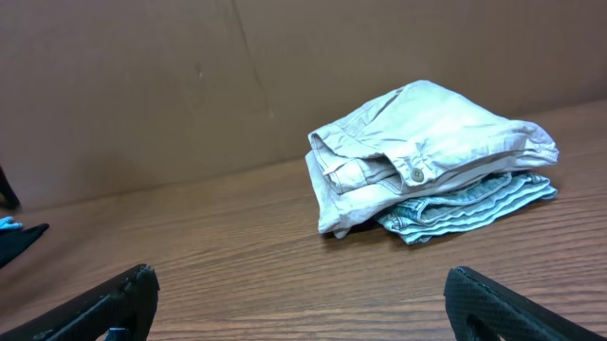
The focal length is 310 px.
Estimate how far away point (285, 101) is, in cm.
58.0
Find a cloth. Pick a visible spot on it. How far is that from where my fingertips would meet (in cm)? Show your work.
Where the fingertips would meet: at (300, 282), depth ≈ 9.5 cm
Cloth: at (427, 217), depth ≈ 33.6 cm
Ahead = object depth − fingertip depth = 33.6 − 9.5 = 24.1 cm
Right of the fingertips ≈ 13.9 cm
Down from the fingertips ≈ 1.8 cm
Total distance = √(ahead² + right² + down²) = √(24.1² + 13.9² + 1.8²) = 27.9 cm
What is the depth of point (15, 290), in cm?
47.5
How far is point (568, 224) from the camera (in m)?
0.316
